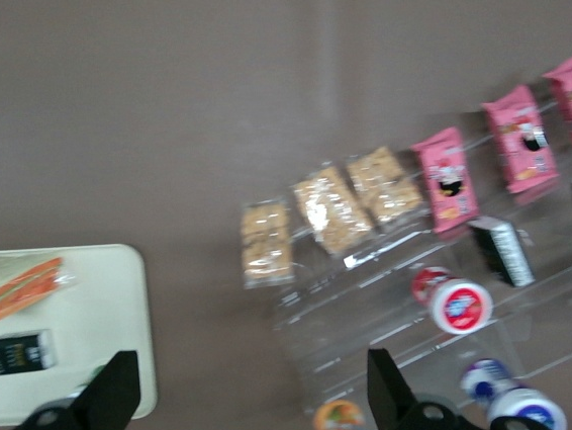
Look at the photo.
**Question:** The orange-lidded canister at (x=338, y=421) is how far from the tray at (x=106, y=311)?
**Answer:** 0.372m

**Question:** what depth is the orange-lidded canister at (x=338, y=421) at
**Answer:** 0.392m

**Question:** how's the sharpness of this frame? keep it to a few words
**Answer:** Somewhat blurry

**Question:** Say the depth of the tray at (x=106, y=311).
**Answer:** 0.570m

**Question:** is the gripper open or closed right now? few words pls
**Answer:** Open, fingers apart

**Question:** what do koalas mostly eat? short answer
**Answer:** Eucalyptus leaves

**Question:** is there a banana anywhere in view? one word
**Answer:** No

